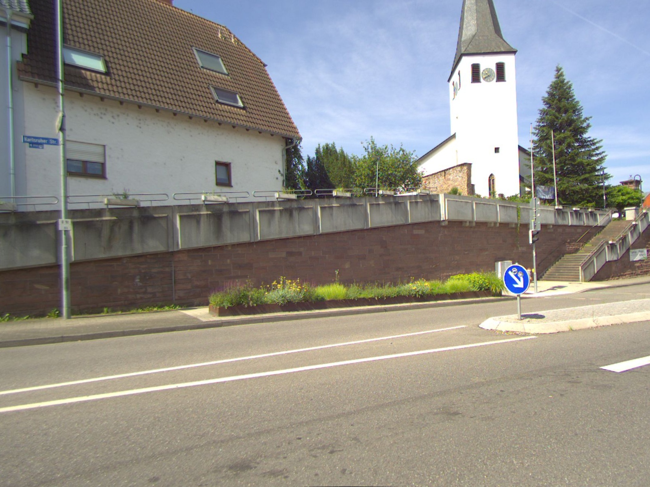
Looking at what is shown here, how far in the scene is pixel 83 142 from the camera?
14333mm

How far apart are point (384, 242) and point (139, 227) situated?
966 centimetres

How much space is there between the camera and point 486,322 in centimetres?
814

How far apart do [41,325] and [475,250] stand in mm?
19197

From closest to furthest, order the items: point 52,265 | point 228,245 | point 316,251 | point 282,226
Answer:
1. point 52,265
2. point 228,245
3. point 282,226
4. point 316,251

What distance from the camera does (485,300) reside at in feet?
47.8

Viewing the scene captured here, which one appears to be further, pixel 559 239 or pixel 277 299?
pixel 559 239

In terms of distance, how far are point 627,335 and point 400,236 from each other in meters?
11.2

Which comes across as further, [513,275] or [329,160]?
[329,160]

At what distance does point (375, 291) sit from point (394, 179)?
3137cm

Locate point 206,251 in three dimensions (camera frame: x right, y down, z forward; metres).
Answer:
(-3.57, 0.23, 12.37)

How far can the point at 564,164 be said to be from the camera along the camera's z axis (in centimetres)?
3670

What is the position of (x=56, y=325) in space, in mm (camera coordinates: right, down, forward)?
(-5435, 1608, 8525)

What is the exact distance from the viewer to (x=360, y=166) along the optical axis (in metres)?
40.5

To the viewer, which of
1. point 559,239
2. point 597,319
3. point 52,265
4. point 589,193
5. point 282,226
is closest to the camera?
point 597,319

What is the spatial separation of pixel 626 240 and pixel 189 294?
3055 centimetres

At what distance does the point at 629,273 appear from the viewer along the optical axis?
1114 inches

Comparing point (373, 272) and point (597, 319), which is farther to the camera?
point (373, 272)

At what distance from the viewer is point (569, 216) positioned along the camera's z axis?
28605mm

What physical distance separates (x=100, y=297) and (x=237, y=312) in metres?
3.52

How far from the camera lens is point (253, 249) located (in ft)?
43.8

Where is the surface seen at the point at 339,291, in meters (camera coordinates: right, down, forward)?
(0.46, 1.40, 12.18)

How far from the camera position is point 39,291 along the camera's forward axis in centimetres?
989
